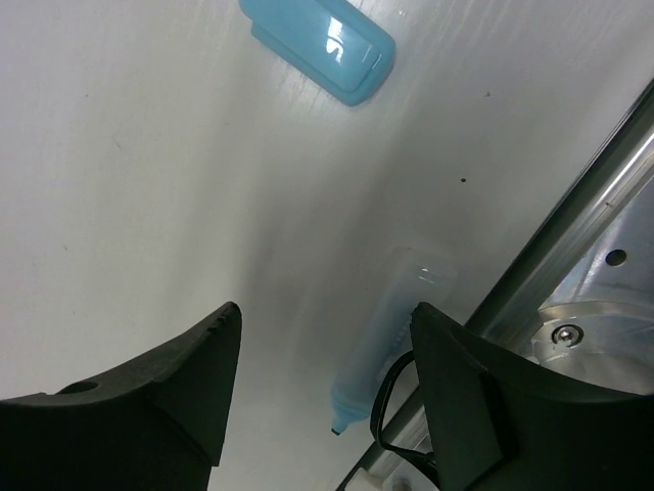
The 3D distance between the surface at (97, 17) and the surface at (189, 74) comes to 1.3 inches.
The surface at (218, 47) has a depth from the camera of 5.1 inches.
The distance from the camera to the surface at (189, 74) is 5.2 inches.
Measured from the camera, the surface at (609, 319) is 4.8 inches away.
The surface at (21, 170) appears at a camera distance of 6.2 inches.
